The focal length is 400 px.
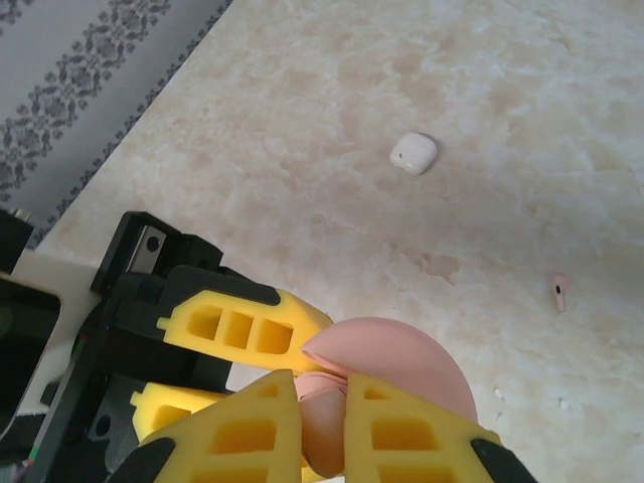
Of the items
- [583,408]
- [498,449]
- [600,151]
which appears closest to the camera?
[498,449]

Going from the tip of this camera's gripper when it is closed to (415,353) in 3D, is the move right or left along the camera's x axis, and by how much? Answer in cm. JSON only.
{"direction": "right", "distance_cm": 2.2}

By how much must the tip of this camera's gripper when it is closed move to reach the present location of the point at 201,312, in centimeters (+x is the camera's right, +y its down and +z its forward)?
(-3.9, -1.4, 3.4)

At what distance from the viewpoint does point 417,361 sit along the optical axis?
9.5 cm

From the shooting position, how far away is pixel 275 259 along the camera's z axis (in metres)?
0.461

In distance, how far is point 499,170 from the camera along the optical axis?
42.4cm

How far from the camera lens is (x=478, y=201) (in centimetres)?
41.8

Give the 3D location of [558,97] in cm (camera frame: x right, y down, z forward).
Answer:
(26.3, -16.5, 43.6)

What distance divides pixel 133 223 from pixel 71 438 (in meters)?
0.074

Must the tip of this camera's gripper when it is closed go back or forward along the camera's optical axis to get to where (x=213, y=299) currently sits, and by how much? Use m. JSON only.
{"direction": "forward", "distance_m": 0.033}

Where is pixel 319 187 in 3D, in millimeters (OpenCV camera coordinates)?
(-3, -70, 480)

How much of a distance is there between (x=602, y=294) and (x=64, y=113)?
0.730 metres

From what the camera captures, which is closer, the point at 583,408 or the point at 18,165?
the point at 583,408

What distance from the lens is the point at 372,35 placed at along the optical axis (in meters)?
0.547

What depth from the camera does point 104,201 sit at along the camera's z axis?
0.577 m

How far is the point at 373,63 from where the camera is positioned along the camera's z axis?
1.732 feet

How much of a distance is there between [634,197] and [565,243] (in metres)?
0.079

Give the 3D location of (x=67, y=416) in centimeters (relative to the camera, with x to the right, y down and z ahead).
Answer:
(-7.8, 5.2, 12.1)

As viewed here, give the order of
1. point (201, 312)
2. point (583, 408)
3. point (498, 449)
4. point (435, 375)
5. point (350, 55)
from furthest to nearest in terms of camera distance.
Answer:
point (350, 55), point (583, 408), point (201, 312), point (435, 375), point (498, 449)

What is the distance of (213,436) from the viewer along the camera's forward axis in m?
0.064

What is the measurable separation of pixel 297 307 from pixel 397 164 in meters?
0.353

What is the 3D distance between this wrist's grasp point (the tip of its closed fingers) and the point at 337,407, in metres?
0.017

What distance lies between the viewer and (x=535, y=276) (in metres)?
0.375

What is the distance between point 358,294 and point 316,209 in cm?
11.6

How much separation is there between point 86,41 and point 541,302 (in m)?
0.689

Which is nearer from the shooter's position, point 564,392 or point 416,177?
point 564,392

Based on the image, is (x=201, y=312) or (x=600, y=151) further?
(x=600, y=151)
